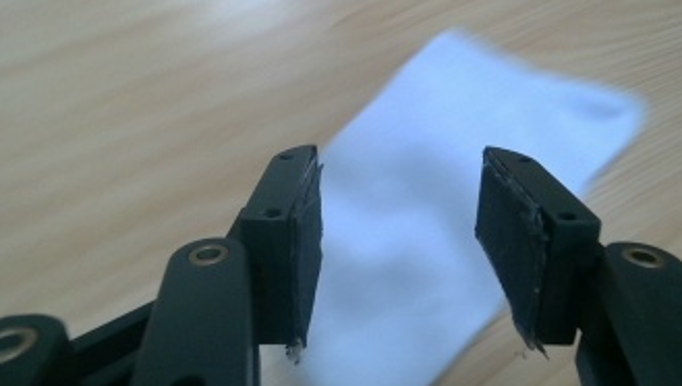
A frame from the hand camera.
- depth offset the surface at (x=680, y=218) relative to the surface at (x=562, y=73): -3.2 cm
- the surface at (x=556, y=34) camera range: 21.3 cm
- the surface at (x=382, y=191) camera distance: 17.6 cm
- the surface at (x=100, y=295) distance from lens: 15.9 cm
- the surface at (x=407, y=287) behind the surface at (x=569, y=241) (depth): 8.3 cm
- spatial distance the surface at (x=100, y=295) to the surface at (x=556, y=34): 22.5 cm
